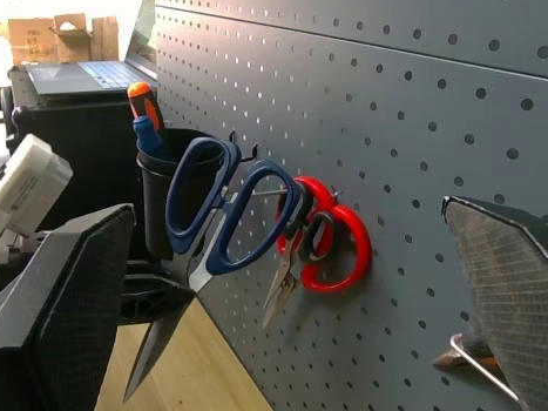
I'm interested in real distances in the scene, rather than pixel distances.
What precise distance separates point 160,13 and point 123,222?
2.043 ft

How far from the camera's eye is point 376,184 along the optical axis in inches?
12.79

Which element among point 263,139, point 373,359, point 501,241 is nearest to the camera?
point 501,241

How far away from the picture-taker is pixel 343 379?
41.6cm

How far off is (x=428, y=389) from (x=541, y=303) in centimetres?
27.5

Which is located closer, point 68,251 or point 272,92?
point 68,251

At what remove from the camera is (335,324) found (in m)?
0.405

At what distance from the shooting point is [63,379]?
0.224ft

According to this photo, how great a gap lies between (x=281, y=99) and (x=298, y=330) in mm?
228

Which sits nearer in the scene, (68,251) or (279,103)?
(68,251)

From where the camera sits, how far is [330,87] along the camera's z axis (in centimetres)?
34.6

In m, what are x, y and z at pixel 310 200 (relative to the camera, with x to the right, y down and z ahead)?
(0.028, -0.004, 0.361)

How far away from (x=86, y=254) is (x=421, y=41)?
0.249 m

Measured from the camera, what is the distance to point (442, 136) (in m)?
0.271

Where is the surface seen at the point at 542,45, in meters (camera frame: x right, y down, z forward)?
(0.124, -0.074, 0.215)

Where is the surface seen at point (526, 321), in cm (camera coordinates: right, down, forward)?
(4.3, 2.0, 8.2)

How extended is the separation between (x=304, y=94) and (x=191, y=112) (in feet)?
0.880

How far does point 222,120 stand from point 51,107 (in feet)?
1.463

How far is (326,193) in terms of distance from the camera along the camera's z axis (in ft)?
1.184

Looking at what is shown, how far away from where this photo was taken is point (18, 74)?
951 millimetres

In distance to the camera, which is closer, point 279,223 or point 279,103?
point 279,223

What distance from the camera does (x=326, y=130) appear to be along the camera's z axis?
36.0cm

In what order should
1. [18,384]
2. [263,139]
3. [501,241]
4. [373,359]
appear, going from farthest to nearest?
1. [263,139]
2. [373,359]
3. [501,241]
4. [18,384]
